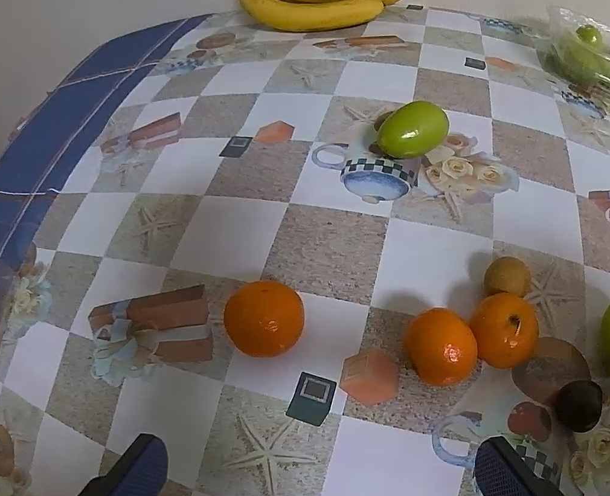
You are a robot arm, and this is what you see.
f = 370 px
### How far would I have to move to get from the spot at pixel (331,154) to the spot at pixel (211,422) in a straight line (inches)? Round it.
8

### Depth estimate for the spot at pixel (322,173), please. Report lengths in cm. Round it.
26

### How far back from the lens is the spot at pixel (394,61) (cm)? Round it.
33

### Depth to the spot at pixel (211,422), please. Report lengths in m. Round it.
0.18

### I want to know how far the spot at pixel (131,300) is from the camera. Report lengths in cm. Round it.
23

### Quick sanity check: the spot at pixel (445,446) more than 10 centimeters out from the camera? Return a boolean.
True

